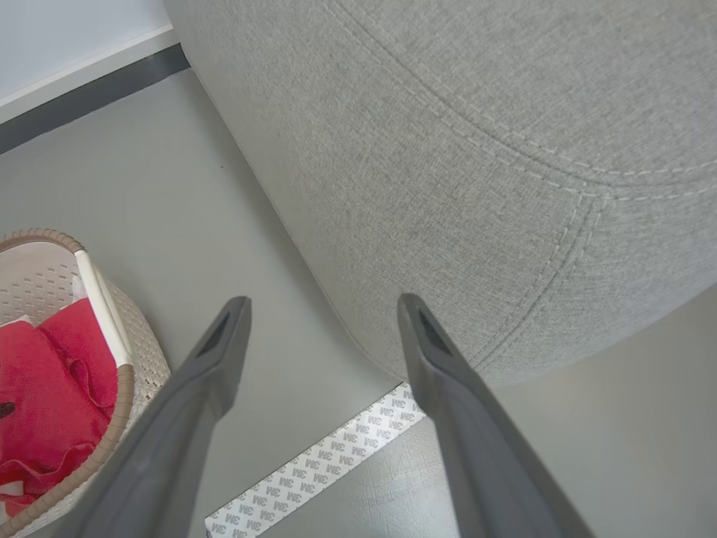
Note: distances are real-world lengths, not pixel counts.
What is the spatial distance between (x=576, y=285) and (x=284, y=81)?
0.156 metres

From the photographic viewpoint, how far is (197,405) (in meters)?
0.073

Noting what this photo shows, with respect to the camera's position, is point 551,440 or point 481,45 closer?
point 481,45

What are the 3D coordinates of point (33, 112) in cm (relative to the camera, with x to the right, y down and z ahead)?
(-46.2, -22.3, 47.8)

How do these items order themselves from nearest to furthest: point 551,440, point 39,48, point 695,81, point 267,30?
1. point 695,81
2. point 267,30
3. point 551,440
4. point 39,48

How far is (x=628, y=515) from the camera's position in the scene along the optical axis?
0.321 meters

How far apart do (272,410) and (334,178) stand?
11.16 inches

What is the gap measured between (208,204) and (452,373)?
44.8 cm

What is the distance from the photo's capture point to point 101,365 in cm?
32.5

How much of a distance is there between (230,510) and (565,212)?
1.270 ft

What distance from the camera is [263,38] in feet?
0.596

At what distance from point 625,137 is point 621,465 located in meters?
0.351

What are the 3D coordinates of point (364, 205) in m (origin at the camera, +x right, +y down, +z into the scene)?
(0.003, -0.028, 0.165)

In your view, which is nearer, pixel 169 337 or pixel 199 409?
pixel 199 409

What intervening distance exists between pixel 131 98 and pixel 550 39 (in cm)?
62.3

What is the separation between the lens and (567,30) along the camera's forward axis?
11.4 centimetres

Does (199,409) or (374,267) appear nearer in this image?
(199,409)

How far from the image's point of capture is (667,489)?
0.326m

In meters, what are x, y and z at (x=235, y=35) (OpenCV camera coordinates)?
(-0.069, -0.132, 0.200)

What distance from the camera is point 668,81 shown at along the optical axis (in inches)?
4.26

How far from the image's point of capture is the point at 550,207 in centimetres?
12.1

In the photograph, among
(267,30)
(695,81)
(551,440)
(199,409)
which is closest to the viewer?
(199,409)

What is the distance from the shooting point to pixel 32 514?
8.70 inches
